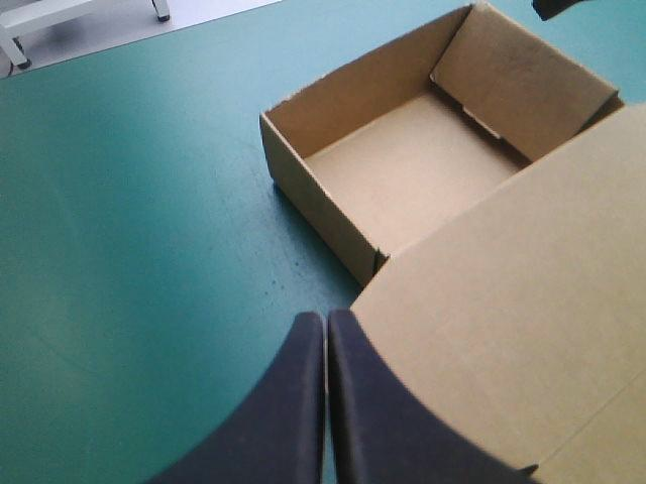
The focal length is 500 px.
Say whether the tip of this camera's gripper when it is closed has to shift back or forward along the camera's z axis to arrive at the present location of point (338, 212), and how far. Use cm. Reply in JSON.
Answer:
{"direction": "forward", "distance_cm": 28.9}

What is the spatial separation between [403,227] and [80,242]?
0.335m

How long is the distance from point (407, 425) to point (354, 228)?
0.326 m

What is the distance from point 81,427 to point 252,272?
0.634 ft

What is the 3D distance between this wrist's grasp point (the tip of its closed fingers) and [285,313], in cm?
35.5

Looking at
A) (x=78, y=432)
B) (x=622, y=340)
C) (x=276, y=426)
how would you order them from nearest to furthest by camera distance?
(x=276, y=426)
(x=622, y=340)
(x=78, y=432)

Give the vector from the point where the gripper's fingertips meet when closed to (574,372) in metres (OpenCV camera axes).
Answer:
(0.146, 0.058, 0.170)

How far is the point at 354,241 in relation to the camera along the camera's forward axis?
1.365 ft

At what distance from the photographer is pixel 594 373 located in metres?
0.291

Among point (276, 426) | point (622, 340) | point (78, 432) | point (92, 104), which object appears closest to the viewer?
point (276, 426)

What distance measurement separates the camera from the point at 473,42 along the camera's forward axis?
529 mm

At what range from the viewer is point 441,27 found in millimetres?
522

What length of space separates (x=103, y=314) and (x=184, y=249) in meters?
0.095

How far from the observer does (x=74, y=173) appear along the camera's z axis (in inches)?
22.53

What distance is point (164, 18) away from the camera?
5.491 feet

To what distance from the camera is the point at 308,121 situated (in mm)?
510

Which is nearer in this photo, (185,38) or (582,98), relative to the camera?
(582,98)

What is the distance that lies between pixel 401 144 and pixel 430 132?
39mm

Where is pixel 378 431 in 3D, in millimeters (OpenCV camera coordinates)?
(8, 30, 70)

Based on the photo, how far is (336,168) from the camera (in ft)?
1.832

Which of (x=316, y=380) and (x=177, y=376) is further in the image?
(x=177, y=376)

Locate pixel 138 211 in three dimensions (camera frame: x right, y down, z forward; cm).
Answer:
(-19.4, -0.6, 54.1)

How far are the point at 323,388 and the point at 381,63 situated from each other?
45.5 centimetres

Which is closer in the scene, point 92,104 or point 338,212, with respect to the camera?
point 338,212

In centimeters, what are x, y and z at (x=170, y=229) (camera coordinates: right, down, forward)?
(-15.6, 1.3, 52.6)

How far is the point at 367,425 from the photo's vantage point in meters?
0.071

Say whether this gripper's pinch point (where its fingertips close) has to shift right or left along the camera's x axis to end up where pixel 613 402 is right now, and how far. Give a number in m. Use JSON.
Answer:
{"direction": "right", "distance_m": 0.165}
